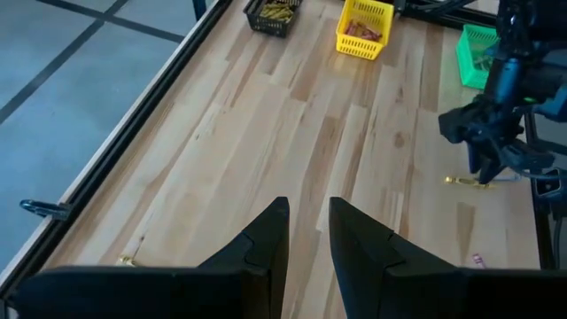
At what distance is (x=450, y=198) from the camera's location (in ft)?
1.65

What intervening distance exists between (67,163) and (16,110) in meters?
0.50

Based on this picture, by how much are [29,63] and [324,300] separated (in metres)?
2.21

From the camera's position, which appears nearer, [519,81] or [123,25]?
[519,81]

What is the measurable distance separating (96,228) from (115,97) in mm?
1442

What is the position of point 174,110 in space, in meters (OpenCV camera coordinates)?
(-0.216, -0.101, 0.561)

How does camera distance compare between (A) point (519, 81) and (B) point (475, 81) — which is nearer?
(A) point (519, 81)

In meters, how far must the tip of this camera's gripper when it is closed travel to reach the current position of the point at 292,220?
0.37

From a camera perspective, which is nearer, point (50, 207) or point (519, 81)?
point (519, 81)

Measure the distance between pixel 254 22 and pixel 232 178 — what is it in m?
0.39

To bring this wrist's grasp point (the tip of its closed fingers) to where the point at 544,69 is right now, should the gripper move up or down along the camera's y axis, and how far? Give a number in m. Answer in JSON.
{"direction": "up", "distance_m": 0.132}

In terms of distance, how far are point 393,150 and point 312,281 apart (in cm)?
28.7

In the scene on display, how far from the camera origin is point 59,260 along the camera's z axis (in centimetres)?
41.8

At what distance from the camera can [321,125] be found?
564 mm

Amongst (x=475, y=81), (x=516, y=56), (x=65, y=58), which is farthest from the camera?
(x=65, y=58)

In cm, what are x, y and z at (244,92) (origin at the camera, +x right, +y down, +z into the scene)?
(-8.5, -14.3, 59.3)

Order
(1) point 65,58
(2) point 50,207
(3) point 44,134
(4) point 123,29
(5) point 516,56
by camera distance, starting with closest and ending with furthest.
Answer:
(5) point 516,56, (2) point 50,207, (3) point 44,134, (1) point 65,58, (4) point 123,29

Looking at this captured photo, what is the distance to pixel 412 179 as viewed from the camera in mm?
518

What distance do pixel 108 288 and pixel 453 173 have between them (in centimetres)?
59.7

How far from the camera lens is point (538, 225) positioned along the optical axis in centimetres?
48.7

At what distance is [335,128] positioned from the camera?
0.56 metres

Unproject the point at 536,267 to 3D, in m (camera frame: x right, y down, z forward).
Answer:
(0.401, 0.168, 0.454)

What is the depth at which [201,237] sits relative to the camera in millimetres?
448

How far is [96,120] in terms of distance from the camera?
1544 mm

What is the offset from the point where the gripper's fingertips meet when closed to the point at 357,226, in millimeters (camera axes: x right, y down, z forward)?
(10, -1, -31)

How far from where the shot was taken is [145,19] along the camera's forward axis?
196.6cm

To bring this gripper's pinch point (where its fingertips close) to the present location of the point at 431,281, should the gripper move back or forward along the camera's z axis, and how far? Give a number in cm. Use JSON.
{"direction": "back", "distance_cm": 6.5}
